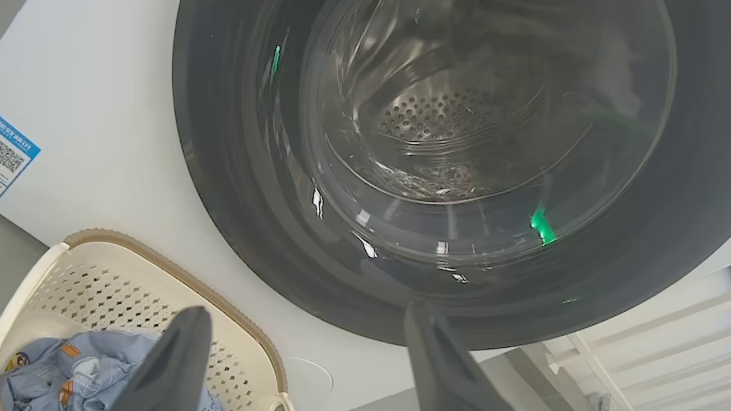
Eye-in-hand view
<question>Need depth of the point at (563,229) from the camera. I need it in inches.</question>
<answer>18.6 inches</answer>
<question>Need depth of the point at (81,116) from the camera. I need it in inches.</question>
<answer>15.7 inches</answer>
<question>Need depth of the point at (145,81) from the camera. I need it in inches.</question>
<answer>15.1 inches</answer>
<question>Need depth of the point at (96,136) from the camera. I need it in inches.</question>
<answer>16.2 inches</answer>
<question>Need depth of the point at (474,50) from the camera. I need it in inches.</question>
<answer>16.6 inches</answer>
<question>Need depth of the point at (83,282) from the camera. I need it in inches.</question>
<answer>18.2 inches</answer>
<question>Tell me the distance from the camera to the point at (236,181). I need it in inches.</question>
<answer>16.3 inches</answer>
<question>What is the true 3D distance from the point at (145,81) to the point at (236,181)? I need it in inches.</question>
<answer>4.2 inches</answer>
